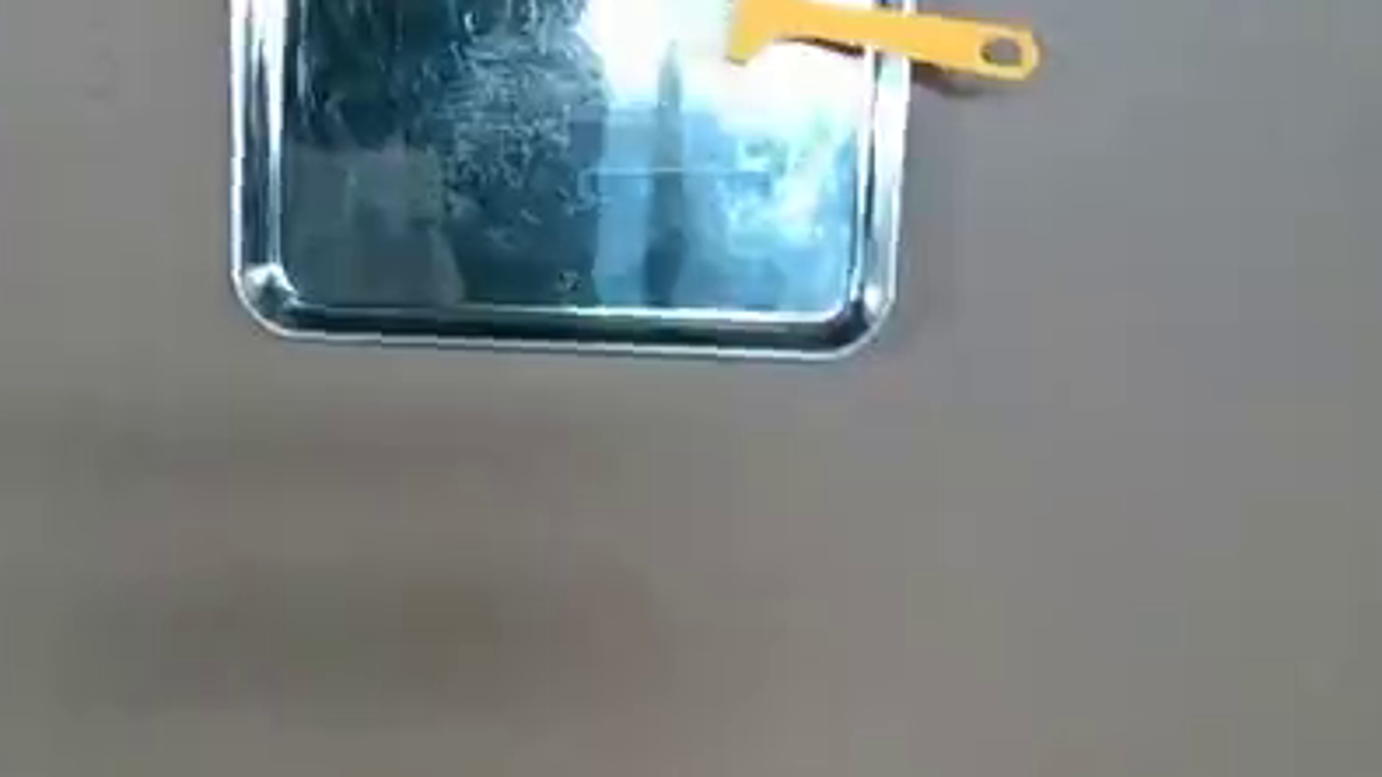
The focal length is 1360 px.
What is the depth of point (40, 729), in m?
0.608
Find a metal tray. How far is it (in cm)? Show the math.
Position in the image: (498, 134)
Endpoints: (231, 81), (902, 87)
Size in pixels = sqrt((902 - 231)^2 + (87 - 81)^2) = 671 px
True size ≈ 26.7 cm
Distance from the camera = focal length * true size / size in pixels = 1360 * 26.7 / 671 = 54.1 cm
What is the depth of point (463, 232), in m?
0.559
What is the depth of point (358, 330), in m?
0.553
